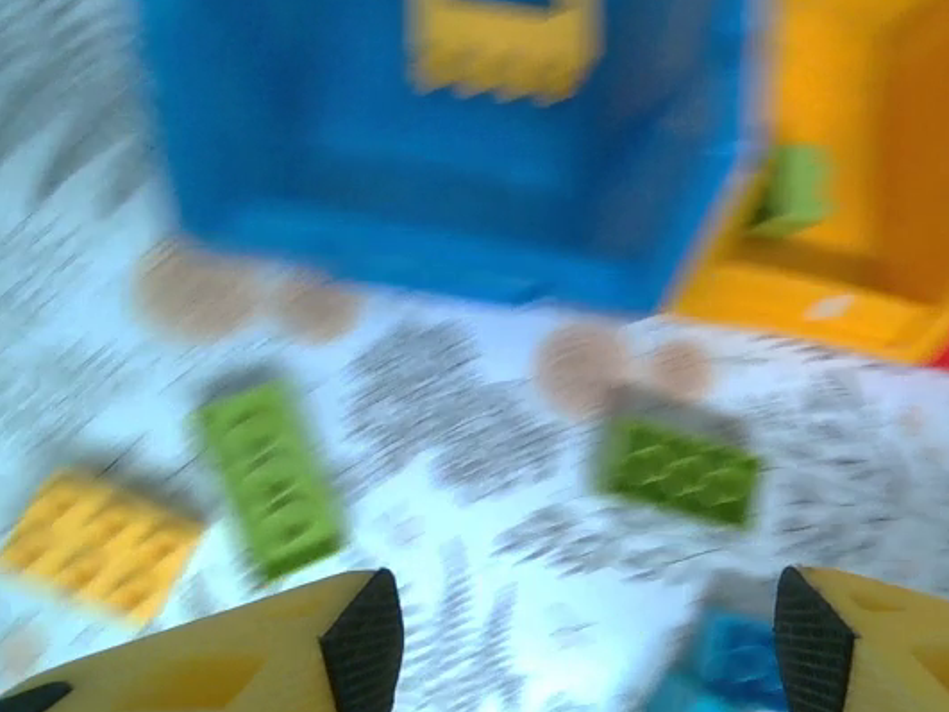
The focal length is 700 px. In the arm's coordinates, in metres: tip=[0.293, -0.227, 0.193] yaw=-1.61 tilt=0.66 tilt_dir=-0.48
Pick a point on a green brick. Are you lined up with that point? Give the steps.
Green brick: at (676, 466)
Going straight down, the gripper lands at: (439, 501)
Gap right in the image ~ 0.087 m
Gap up in the image ~ 0.011 m
Image right, in the arm's axes = (cos(yaw), sin(yaw)) = (cos(-1.61), sin(-1.61)) = (-0.039, -0.999)
Image up, in the arm's axes = (-sin(yaw), cos(yaw)) = (0.999, -0.039)
Move = gap right * image right + gap up * image up = 0.087 * (-0.039, -0.999) + 0.011 * (0.999, -0.039) = (0.008, -0.087) m
Target = tip + move = (0.293, -0.227) + (0.008, -0.087) = (0.301, -0.314) m
Length of the move = sqrt(0.008**2 + (-0.087)**2) = 0.087 m
Lined up (within 0.02 m)? 0.087 >= 0.02, so no
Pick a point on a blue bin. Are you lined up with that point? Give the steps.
Blue bin: at (354, 131)
Going straight down, the gripper lands at: (439, 501)
Gap right in the image ~ -0.034 m
Gap up in the image ~ 0.140 m
Image right, in the arm's axes = (cos(yaw), sin(yaw)) = (cos(-1.61), sin(-1.61)) = (-0.039, -0.999)
Image up, in the arm's axes = (-sin(yaw), cos(yaw)) = (0.999, -0.039)
Move = gap right * image right + gap up * image up = -0.034 * (-0.039, -0.999) + 0.140 * (0.999, -0.039) = (0.141, 0.029) m
Target = tip + move = (0.293, -0.227) + (0.141, 0.029) = (0.434, -0.198) m
Length of the move = sqrt(0.141**2 + 0.029**2) = 0.144 m
Lined up (within 0.02 m)? 0.144 >= 0.02, so no
